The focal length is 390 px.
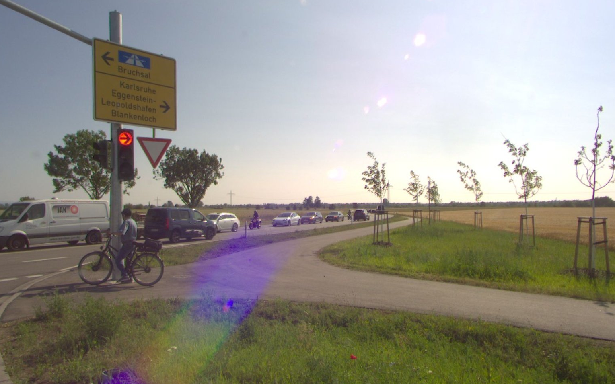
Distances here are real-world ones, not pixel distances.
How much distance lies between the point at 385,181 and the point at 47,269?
51.6 feet

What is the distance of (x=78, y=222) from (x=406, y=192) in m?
24.9

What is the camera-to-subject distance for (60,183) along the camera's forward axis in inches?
1389

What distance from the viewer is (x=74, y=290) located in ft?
24.8

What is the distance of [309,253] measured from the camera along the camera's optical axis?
1711cm

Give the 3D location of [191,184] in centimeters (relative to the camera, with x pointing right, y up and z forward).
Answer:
(-1458, 92, 4880)

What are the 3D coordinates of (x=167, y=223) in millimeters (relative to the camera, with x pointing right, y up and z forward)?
(-7040, -1529, 19261)

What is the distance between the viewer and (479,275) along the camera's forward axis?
1119 centimetres

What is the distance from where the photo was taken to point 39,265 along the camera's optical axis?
36.7ft

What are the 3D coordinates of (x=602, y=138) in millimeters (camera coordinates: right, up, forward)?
(9366, 1618, 13422)

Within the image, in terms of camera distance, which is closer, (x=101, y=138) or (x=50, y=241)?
(x=50, y=241)

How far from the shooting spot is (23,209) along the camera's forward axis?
59.5 feet

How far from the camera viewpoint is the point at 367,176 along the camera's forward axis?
72.6ft

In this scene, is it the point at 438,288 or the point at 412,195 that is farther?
the point at 412,195

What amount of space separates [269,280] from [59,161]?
3256cm

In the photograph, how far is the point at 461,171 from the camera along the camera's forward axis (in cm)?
3783

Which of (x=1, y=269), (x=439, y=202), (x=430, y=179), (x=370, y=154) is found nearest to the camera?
(x=1, y=269)

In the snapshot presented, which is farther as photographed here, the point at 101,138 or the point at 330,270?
the point at 101,138

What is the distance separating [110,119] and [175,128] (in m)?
1.60

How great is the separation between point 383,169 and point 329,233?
945cm

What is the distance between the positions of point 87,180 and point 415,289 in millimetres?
35155

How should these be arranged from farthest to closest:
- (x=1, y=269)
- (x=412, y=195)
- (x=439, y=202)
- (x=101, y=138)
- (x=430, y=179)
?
(x=439, y=202) → (x=430, y=179) → (x=101, y=138) → (x=412, y=195) → (x=1, y=269)

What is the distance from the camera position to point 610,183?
12909 mm
